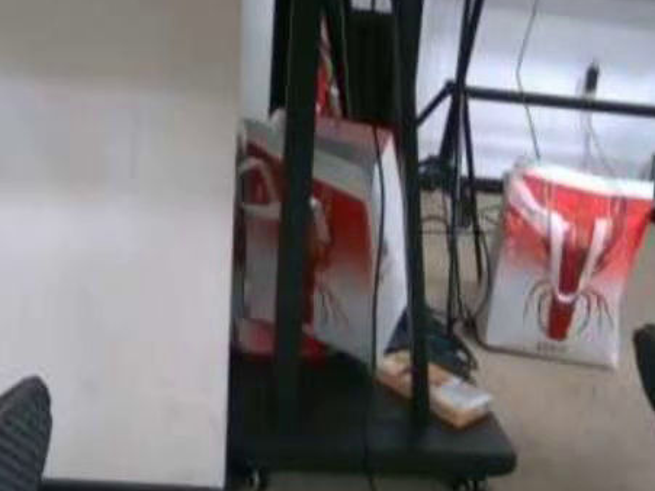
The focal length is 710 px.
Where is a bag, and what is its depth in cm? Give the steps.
Pixel: (567, 238)
Edge pixels: (491, 249), (628, 274)
Size in pixels = √((628 - 491)² + (274 - 249)²) = 139 px
Real size ≈ 27.7 cm
Depth = focal length · real size / size in pixels = 710 · 27.7 / 139 = 141.5 cm
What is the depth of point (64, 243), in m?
0.83
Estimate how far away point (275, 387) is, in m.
1.04
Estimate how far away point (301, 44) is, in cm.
89.9
